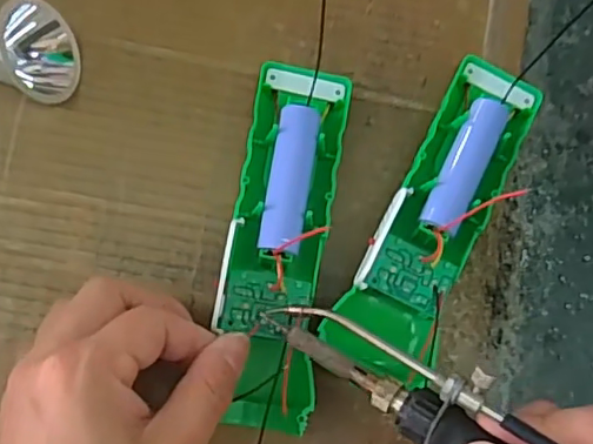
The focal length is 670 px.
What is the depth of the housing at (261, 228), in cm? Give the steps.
Edge pixels: (298, 67), (256, 427)
Actual size ≈ 15.5 cm
Size in pixels = sqrt((298 - 256)^2 + (427 - 67)^2) = 362 px
Distance from the camera = focal length * actual size / size in pixels = 670 * 15.5 / 362 = 28.7 cm
